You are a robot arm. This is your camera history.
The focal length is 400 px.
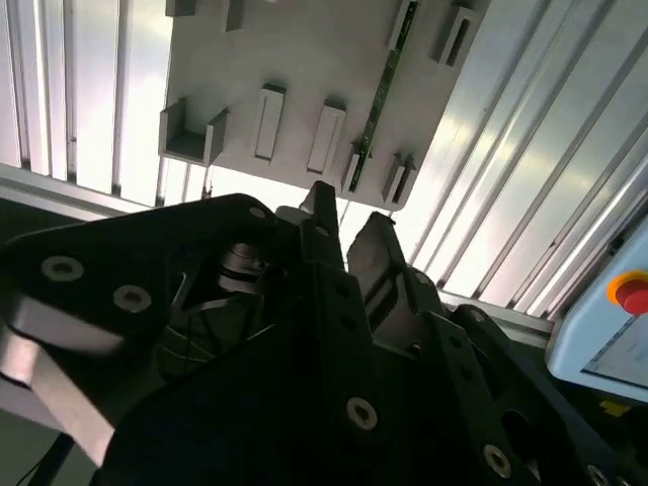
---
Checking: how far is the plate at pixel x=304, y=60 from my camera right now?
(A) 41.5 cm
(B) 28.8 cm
(B)
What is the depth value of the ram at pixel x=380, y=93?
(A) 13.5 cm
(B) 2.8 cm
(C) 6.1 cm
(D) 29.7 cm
(D)
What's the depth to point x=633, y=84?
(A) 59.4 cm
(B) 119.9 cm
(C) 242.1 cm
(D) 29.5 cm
(D)
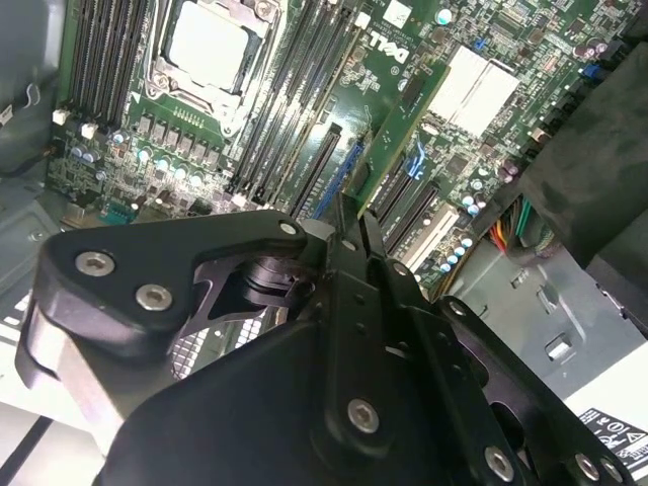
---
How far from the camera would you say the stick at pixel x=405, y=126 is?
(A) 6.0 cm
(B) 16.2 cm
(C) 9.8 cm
(B)
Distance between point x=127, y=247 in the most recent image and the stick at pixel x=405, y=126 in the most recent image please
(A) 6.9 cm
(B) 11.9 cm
(B)
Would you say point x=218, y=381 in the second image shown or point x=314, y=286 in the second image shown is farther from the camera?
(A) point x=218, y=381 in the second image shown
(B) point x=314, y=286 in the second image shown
(B)
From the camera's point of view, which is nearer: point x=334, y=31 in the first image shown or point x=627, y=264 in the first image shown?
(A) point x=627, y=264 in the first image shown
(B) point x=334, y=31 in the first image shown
(B)
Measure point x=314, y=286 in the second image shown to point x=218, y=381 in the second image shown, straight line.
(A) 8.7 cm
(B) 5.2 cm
(B)
